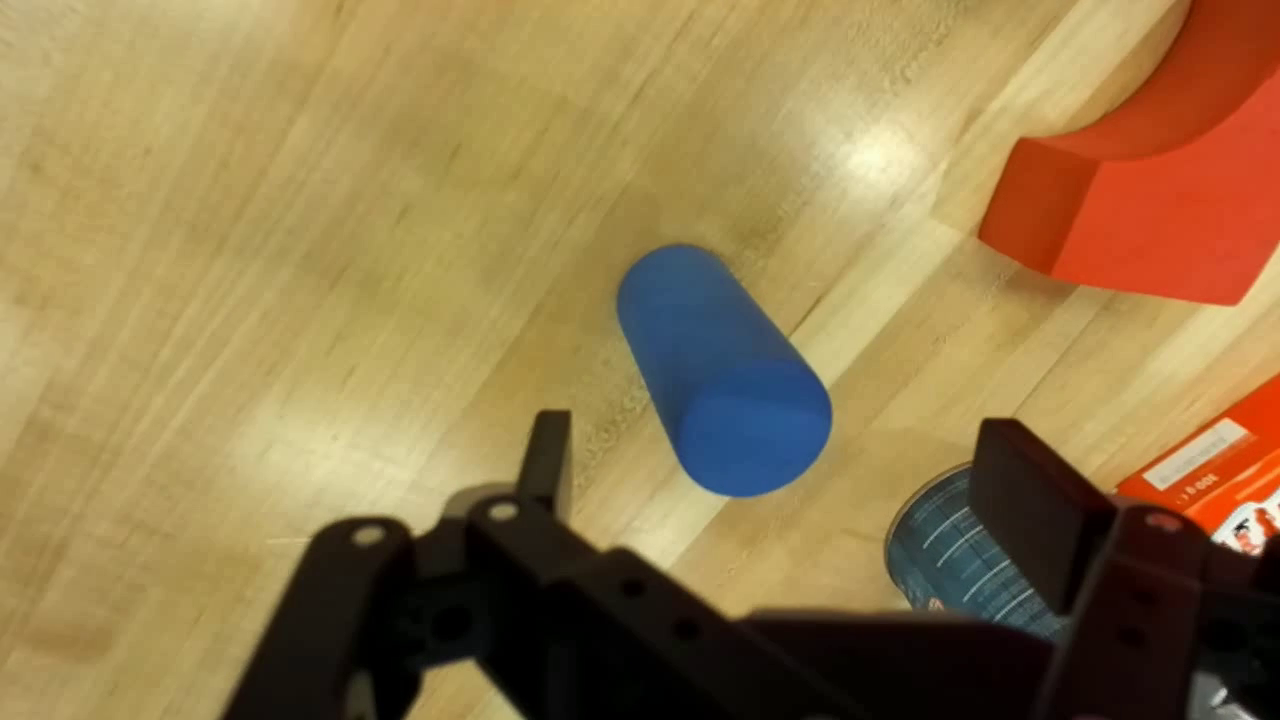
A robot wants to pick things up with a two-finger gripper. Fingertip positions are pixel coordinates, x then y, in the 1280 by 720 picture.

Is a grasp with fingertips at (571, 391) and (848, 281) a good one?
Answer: Yes

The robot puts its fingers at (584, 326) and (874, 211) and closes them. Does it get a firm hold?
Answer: No

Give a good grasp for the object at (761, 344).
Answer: [[619, 420], [822, 310]]

